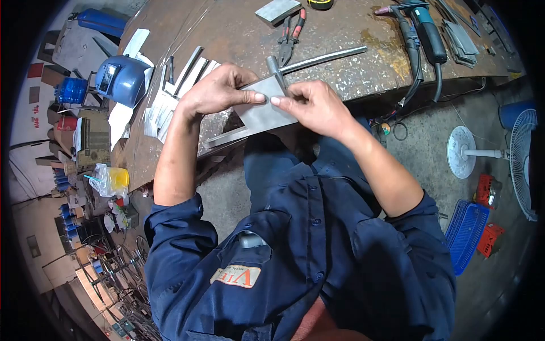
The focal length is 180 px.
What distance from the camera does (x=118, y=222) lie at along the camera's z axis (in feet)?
4.580

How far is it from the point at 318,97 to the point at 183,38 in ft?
1.828

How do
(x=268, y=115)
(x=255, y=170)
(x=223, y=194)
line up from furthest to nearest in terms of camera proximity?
1. (x=223, y=194)
2. (x=255, y=170)
3. (x=268, y=115)

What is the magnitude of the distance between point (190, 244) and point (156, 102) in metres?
0.435

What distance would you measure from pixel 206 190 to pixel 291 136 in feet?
2.456

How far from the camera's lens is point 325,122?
9.30 inches

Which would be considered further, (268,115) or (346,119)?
(268,115)

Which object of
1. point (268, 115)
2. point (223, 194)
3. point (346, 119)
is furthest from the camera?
point (223, 194)

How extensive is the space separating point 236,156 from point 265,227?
3.028ft

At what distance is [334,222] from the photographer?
28.0 centimetres

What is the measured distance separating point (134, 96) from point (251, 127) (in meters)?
0.541

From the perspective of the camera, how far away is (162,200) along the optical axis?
27.1cm

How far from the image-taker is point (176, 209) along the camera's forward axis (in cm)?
27.1

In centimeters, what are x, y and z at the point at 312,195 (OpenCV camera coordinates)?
(7.4, 5.2, 35.0)

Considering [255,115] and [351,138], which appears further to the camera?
[255,115]

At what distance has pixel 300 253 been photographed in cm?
23.4

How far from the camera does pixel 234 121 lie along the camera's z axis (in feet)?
1.298

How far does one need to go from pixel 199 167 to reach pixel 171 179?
0.992 meters

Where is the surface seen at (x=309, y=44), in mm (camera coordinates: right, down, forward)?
(75, -287, 321)

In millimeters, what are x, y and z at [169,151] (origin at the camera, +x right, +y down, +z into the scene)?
(-181, -31, 255)

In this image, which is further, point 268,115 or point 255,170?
point 255,170

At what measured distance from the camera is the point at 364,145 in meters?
0.240

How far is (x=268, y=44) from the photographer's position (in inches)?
13.70
